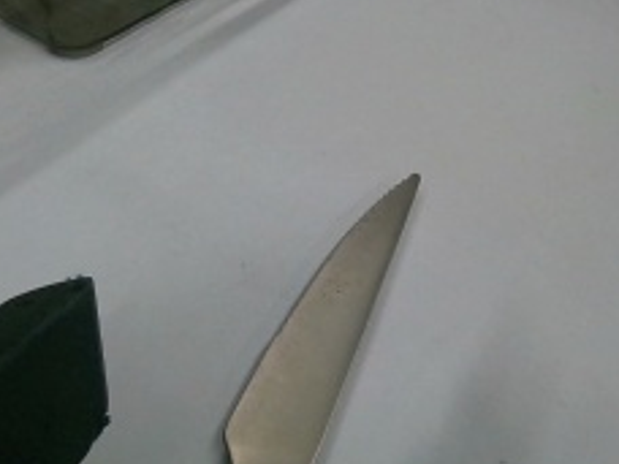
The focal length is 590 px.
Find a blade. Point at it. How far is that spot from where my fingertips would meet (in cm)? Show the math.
Where the fingertips would meet: pixel (390, 294), depth ≈ 11.2 cm
Blade: pixel (316, 354), depth ≈ 14.1 cm
Ahead = object depth − fingertip depth = 14.1 − 11.2 = 2.9 cm
Right of the fingertips ≈ -1.5 cm
Down from the fingertips ≈ 1.6 cm
Straight-line distance = √(ahead² + right² + down²) = √(2.9² + (-1.5)² + 1.6²) = 3.6 cm
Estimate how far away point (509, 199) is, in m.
0.187
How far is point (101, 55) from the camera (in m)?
0.204
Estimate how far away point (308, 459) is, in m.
0.125
